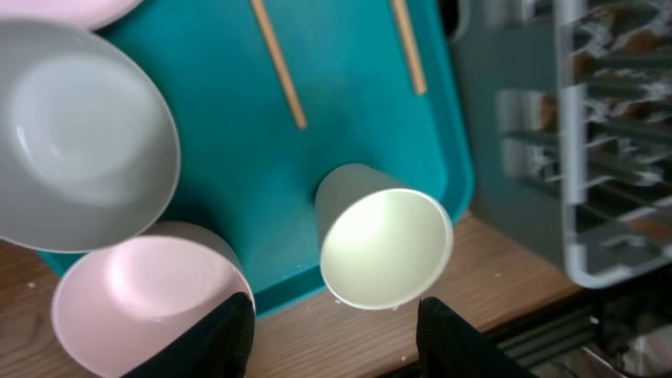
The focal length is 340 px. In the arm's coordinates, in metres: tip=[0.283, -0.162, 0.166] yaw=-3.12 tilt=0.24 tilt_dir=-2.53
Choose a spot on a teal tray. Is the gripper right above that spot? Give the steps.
Teal tray: pixel (257, 163)
Spot straight below the gripper: (290, 164)
Error right in the picture ≈ -0.023 m
Error up in the picture ≈ 0.002 m
Picture right, in the arm's axes = (cos(yaw), sin(yaw)) = (cos(-3.12), sin(-3.12)) = (-1.000, -0.022)
Picture up, in the arm's axes = (-sin(yaw), cos(yaw)) = (0.022, -1.000)
Move = error right × picture right + error up × picture up = -0.023 × (-1.000, -0.022) + 0.002 × (0.022, -1.000) = (0.023, -0.001) m
Goal = tip + move = (0.283, -0.162) + (0.023, -0.001) = (0.306, -0.163) m
Length of the move = √(0.023² + (-0.001)²) = 0.023 m
Lined up (within 0.02 m)? 0.023 ≥ 0.02, so no
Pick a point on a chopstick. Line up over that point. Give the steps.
Chopstick: pixel (290, 95)
Spot straight below the gripper: (290, 164)
Error right in the picture ≈ 0.001 m
Error up in the picture ≈ 0.050 m
Picture right, in the arm's axes = (cos(yaw), sin(yaw)) = (cos(-3.12), sin(-3.12)) = (-1.000, -0.022)
Picture up, in the arm's axes = (-sin(yaw), cos(yaw)) = (0.022, -1.000)
Move = error right × picture right + error up × picture up = 0.001 × (-1.000, -0.022) + 0.050 × (0.022, -1.000) = (0.000, -0.050) m
Goal = tip + move = (0.283, -0.162) + (0.000, -0.050) = (0.283, -0.212) m
Length of the move = √(0.000² + (-0.050)²) = 0.050 m
Lined up to begin with (within 0.02 m)? 0.050 ≥ 0.02, so no
